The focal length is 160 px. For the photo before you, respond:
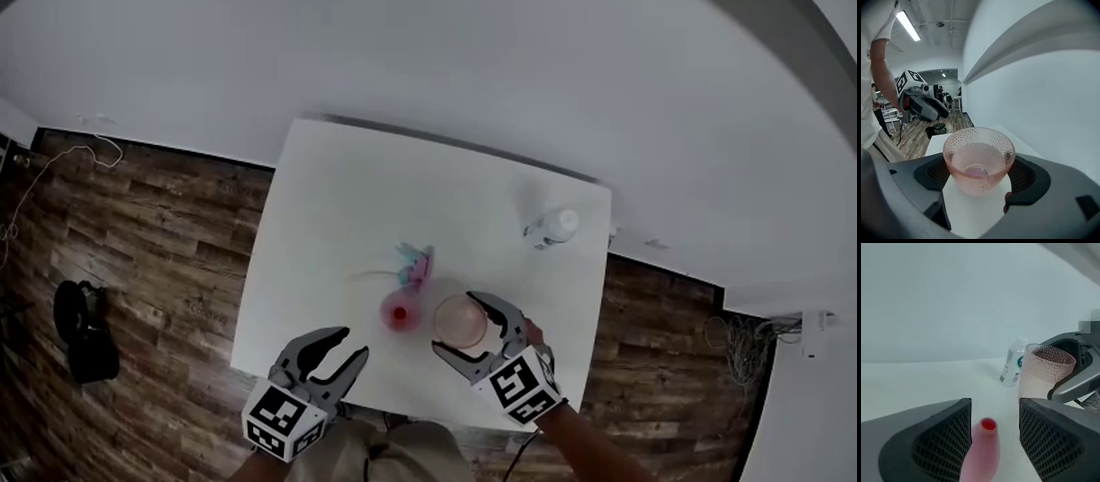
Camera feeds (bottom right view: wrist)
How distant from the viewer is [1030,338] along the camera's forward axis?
32.55 inches

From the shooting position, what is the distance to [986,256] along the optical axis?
1.597 ft

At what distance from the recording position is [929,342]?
57.3 cm

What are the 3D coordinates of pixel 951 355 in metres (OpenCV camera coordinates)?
(-0.117, -0.026, 0.648)

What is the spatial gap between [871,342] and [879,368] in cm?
9.3

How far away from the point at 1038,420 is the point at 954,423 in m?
0.053

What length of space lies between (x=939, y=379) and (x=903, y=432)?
1.493 feet

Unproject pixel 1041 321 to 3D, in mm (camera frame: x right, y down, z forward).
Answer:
(334, -217, 798)

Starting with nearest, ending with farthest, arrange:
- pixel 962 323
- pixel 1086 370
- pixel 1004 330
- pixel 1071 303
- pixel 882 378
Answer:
1. pixel 1086 370
2. pixel 882 378
3. pixel 962 323
4. pixel 1004 330
5. pixel 1071 303

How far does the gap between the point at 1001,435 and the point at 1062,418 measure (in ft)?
1.131

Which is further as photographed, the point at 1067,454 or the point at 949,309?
the point at 949,309

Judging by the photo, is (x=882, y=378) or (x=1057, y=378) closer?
(x=1057, y=378)

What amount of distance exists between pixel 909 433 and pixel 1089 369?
0.214 metres

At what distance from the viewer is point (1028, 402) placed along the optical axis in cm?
10.7

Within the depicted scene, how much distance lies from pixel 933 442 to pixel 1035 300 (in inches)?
30.23

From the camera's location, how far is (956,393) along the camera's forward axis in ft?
1.595

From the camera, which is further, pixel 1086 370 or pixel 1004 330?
pixel 1004 330

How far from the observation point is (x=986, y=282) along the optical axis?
21.49 inches

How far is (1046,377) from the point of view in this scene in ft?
0.663

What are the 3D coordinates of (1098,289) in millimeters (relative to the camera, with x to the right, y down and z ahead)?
(950, -547, 956)

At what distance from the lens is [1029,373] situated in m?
0.216

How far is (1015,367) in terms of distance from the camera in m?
0.531

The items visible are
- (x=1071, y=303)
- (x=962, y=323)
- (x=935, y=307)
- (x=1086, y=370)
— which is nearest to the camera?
(x=1086, y=370)
